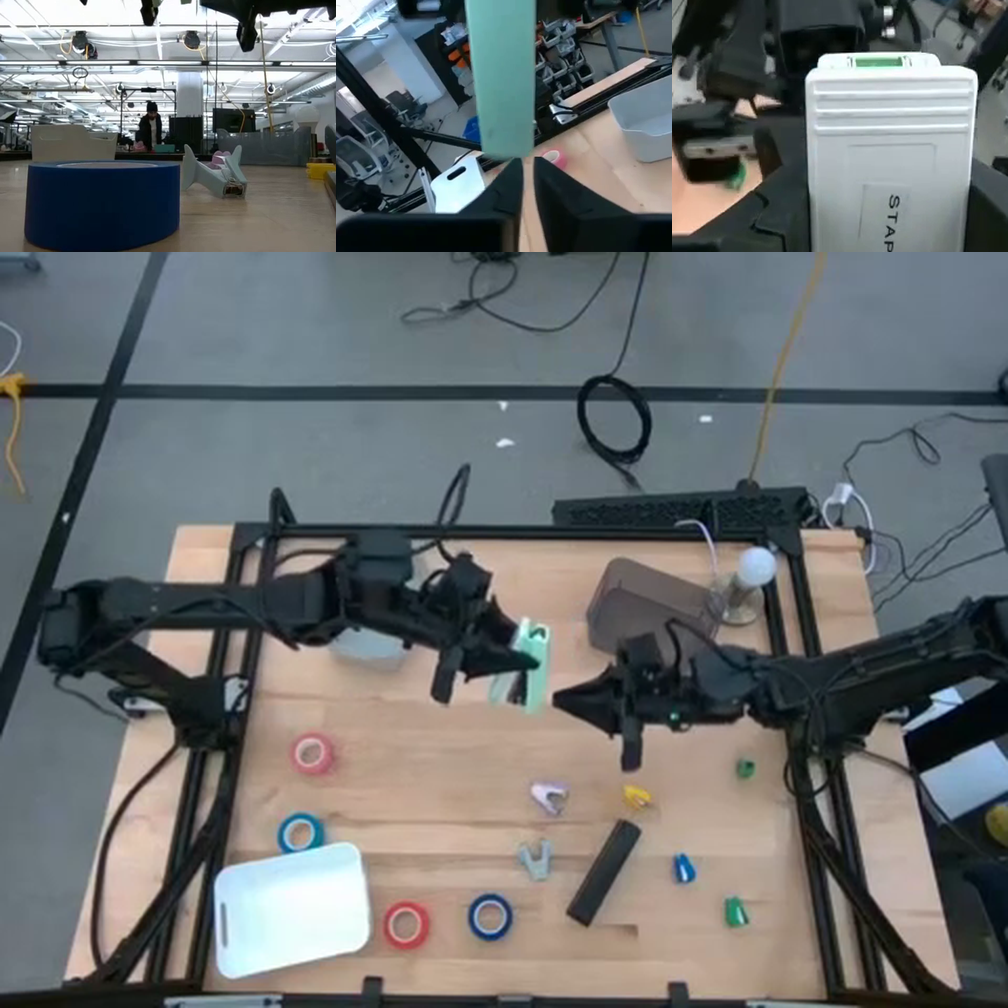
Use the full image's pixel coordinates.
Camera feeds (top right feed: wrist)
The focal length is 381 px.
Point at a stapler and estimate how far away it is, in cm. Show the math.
Location: (890, 166)
Opposite edges: (808, 173), (971, 173)
Size in pixels = 971 - 808 = 163 px
Actual size ≈ 3.3 cm
Depth = focal length × actual size / size in pixels = 381 × 3.3 / 163 = 7.7 cm
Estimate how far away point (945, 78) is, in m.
0.074
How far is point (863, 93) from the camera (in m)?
0.074
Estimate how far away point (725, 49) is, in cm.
52.9
